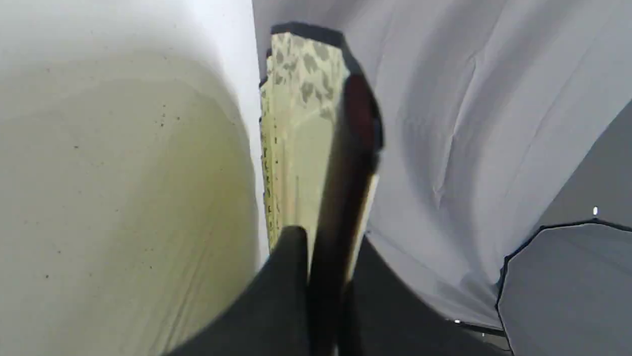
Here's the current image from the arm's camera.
point (169, 343) depth (from camera) (mm):
295
point (274, 315) depth from viewpoint (mm):
76
point (527, 35) distance to camera (mm):
1211
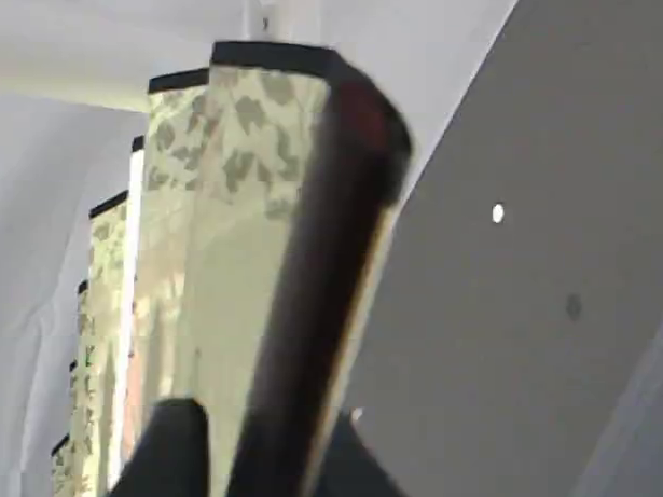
point (588, 293) depth (from camera) (mm):
3242
point (611, 188) depth from viewpoint (mm):
3093
point (31, 368) distance to camera (mm):
1427
